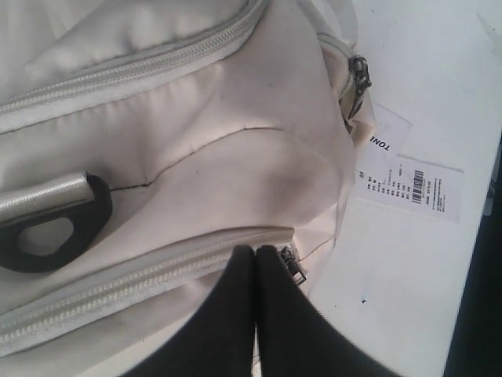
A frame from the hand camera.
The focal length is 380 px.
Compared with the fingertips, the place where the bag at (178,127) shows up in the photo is higher.
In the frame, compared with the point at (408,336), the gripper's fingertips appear higher.
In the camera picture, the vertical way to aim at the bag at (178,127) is up.
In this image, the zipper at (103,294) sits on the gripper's left.
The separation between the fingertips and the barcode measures 269 millimetres.
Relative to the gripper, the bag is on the left.
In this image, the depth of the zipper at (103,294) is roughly 122 millimetres.
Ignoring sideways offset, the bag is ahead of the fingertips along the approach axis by 43 millimetres.
